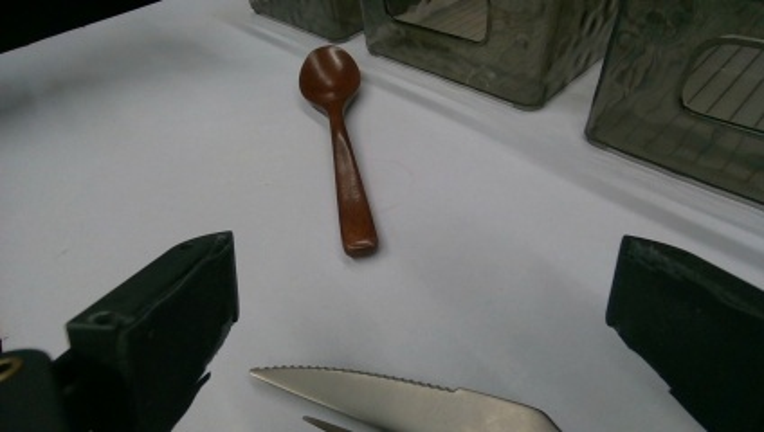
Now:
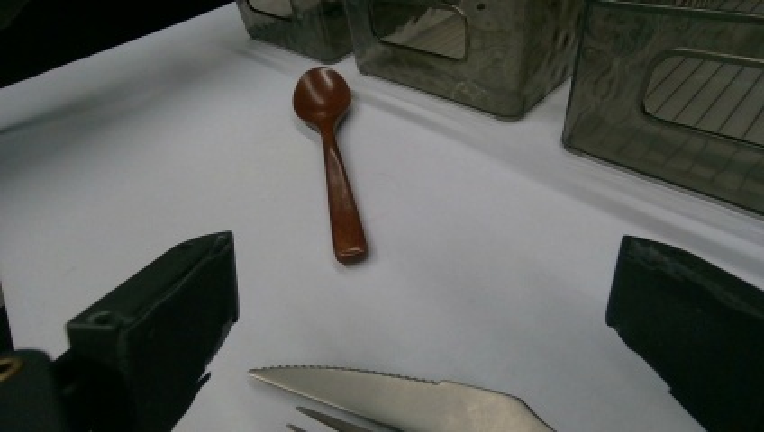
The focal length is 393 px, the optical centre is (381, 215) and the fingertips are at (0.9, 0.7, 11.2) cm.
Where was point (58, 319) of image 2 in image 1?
[47, 307]
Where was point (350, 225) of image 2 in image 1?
[359, 216]
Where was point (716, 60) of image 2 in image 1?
out of view
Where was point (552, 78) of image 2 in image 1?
[575, 65]
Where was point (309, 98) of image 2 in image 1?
[317, 78]
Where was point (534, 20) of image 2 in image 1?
[562, 2]
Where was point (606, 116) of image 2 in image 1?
[634, 107]
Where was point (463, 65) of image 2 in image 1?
[482, 49]
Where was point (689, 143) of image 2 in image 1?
[723, 139]
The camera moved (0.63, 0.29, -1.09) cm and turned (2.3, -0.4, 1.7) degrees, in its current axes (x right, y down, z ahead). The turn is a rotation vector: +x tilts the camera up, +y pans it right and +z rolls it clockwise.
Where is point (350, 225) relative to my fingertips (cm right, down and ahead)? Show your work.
In image 1: (359, 216)
Lens distortion: small
With the camera's turn undone = (359, 216) rotated by (-2.3, 0.4, -1.7) degrees = (362, 232)
Parallax in x = 362 − 350 = 12 px
Pixels from centre = 362 − 381 = -19 px
Depth = (focal length × move right − pixels from centre × move ahead) ÷ parallax = (393 × 0.63 − (-19) × (-1.09)) ÷ 12 = (247.59 − 20.71) ÷ 12 = 226.88 ÷ 12 = 18.9 cm
Right of the camera = (x − centre x) × depth ÷ focal length = (350 − 381) × 18.9 ÷ 393 = -1.5 cm
Down from the camera = (y − centre y) × depth ÷ focal length = (225 − 215) × 18.9 ÷ 393 = 0.5 cm
Offset = (right, down, depth) − fingertips = (-1.5, 0.5, 18.9) − (0.9, 0.7, 11.2) = (-2.4, -0.2, 7.7) cm
Between the fingers? no
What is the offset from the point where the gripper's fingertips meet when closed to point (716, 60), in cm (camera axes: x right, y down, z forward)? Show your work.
In image 1: out of view, so can't triangulate
Estimated depth ≈ 14.2 cm
Right of the camera = (x − centre x) × depth ÷ focal length = (716 − 381) × 14.2 ÷ 393 = 12.1 cm
Down from the camera = (y − centre y) × depth ÷ focal length = (60 − 215) × 14.2 ÷ 393 = -5.6 cm
Offset = (right, down, depth) − fingertips = (12.1, -5.6, 14.2) − (0.9, 0.7, 11.2) = (11.2, -6.3, 3.0) cm
Between the fingers? no
